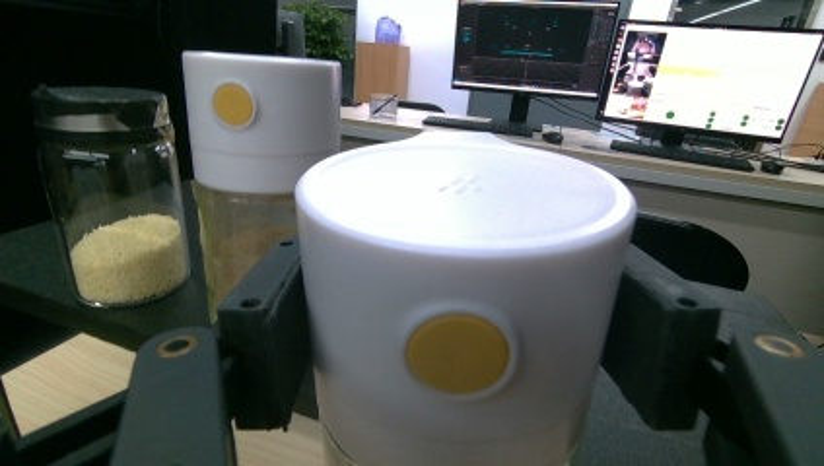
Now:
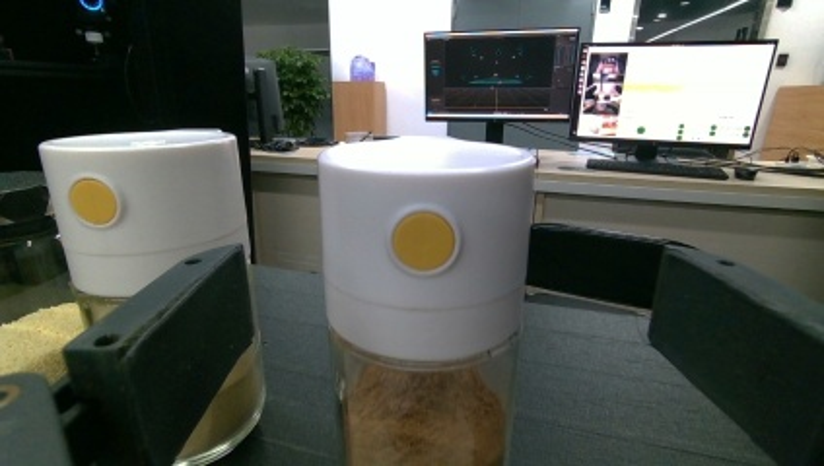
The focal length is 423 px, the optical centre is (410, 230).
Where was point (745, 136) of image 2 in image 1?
[777, 129]
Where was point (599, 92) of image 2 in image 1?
[632, 72]
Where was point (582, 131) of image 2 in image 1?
[609, 111]
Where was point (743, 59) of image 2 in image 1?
[786, 48]
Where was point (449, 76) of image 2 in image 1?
[480, 44]
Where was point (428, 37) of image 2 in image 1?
[462, 2]
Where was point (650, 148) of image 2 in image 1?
[677, 134]
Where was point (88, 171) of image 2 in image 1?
[233, 77]
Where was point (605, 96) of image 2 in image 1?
[638, 76]
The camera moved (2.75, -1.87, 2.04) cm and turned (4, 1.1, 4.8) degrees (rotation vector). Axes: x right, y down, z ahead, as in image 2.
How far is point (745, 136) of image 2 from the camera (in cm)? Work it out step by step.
Match in image 1: (777, 129)
Lens distortion: small
Without the rotation = (777, 129) rotated by (-4, -1.1, -4.8) degrees = (749, 132)
Shift in x = 749 - 745 = 4 px, too small to triangulate
Estimated depth ~ 143.5 cm
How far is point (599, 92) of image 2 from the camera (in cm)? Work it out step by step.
Match in image 1: (632, 72)
Lens distortion: small
Without the rotation = (632, 72) rotated by (-4, -1.1, -4.8) degrees = (604, 89)
Shift in x = 604 - 599 = 5 px, too small to triangulate
Estimated depth ~ 153.7 cm
